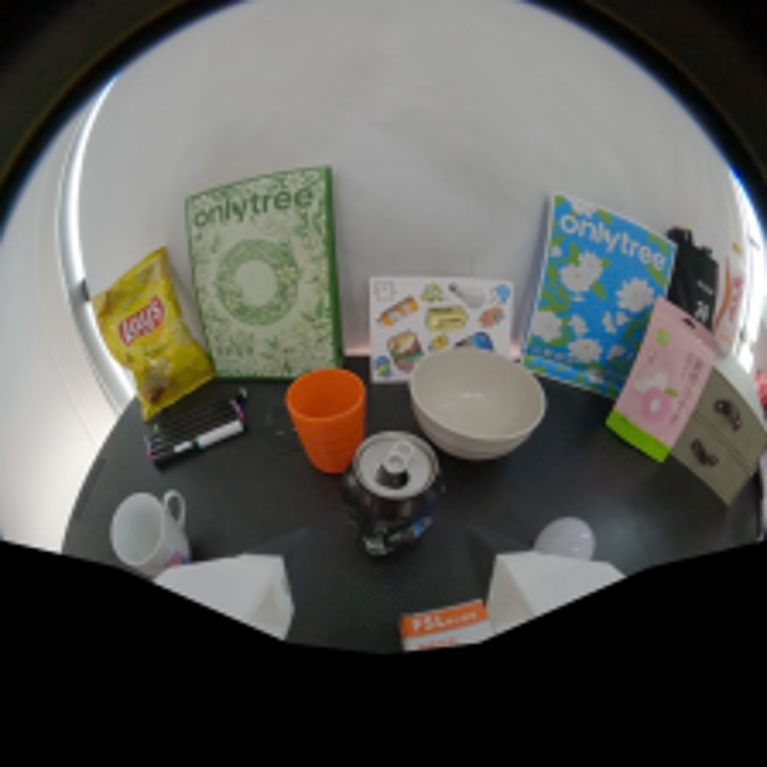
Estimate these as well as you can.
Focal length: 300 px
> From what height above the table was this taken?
The camera is at 26.7 cm.
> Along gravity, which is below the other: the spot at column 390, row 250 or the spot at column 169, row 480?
It's the spot at column 169, row 480.
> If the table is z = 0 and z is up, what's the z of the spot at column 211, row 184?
Its height is 30.1 cm.
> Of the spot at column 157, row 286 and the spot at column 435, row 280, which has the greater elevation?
It's the spot at column 157, row 286.
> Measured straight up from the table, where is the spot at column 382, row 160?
Its height is 29.6 cm.
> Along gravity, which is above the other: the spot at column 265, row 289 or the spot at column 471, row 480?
It's the spot at column 265, row 289.
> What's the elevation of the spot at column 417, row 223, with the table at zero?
It's 21.2 cm up.
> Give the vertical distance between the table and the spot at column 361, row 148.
Its height is 31.3 cm.
